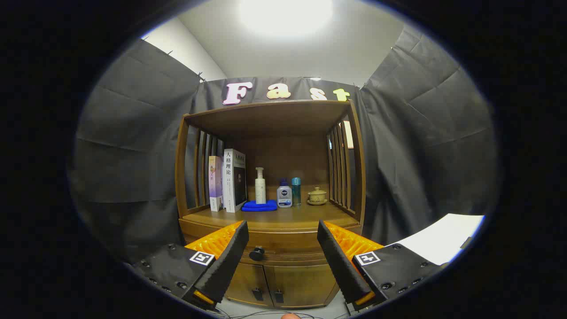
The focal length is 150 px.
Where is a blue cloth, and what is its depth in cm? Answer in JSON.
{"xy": [250, 206], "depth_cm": 51.8}
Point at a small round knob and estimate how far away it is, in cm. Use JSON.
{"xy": [257, 254], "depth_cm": 28.7}
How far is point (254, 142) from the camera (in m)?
0.725
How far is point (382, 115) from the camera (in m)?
1.115
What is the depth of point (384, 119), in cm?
109.6
